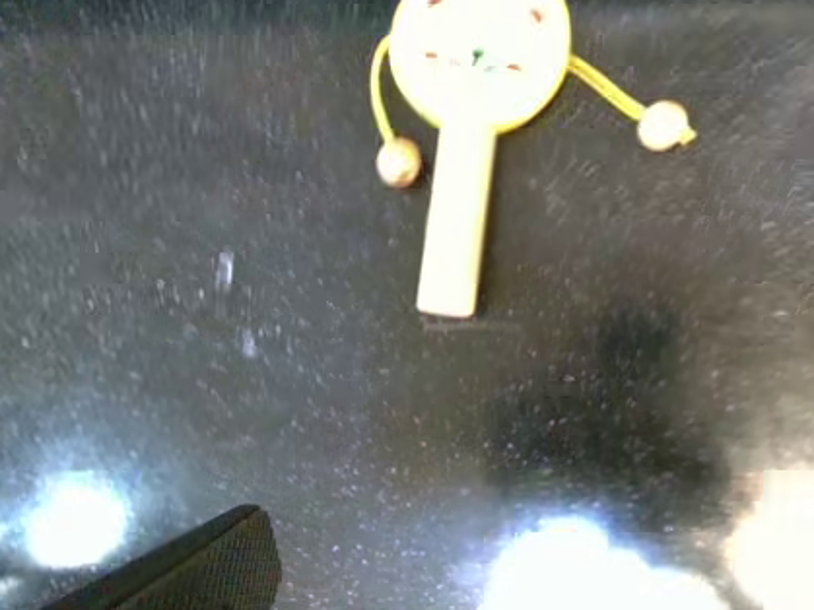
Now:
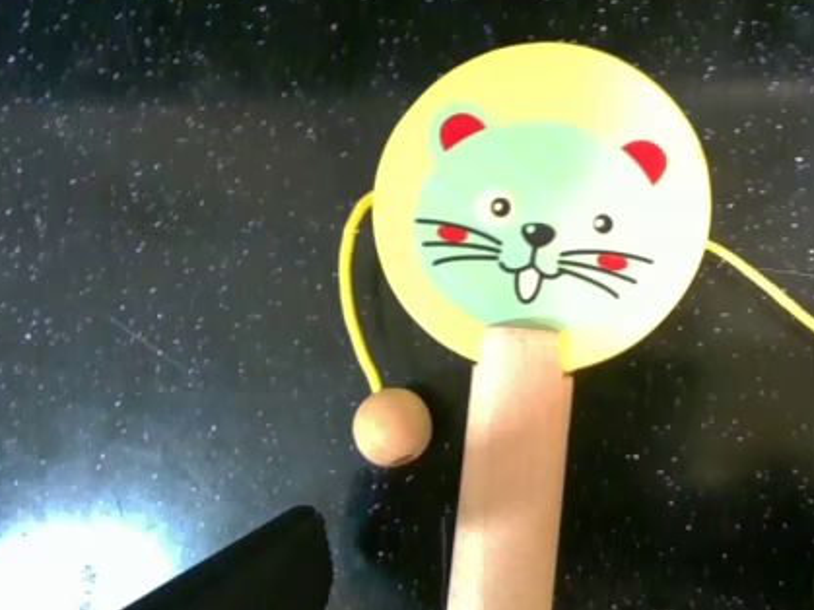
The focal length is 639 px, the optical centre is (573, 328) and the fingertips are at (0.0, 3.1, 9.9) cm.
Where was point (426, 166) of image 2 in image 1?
[419, 18]
